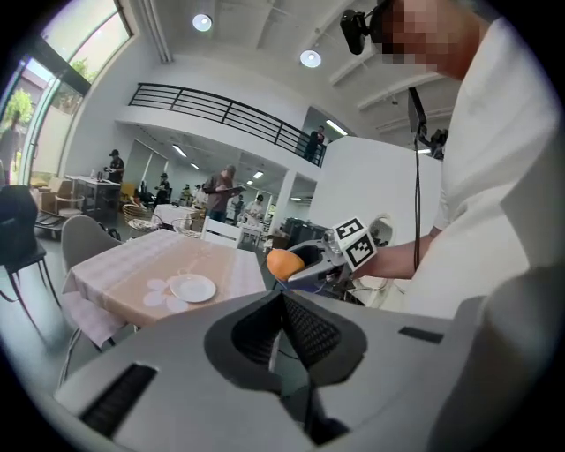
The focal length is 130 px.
[INFO] the point at (302, 112) z-depth: 11.3 ft
[INFO] direct distance the point at (384, 298)–the point at (319, 235): 4.6 ft
[INFO] shallower of the white plate and the point at (297, 126): The white plate
